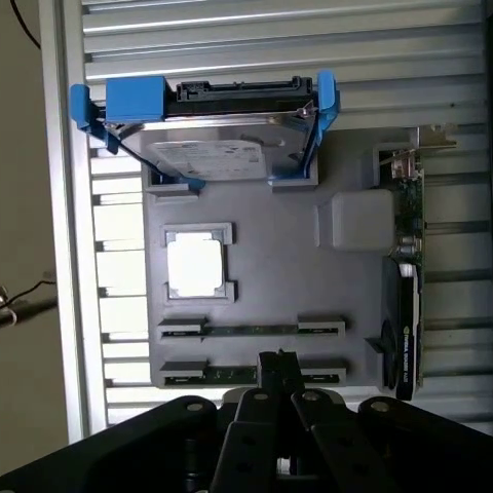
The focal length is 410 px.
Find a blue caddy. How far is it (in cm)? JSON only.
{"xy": [136, 103], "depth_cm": 17.6}
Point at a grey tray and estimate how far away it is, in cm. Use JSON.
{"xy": [268, 267], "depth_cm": 32.8}
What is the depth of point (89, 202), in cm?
34.4
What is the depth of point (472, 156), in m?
0.322
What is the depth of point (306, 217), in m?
0.325
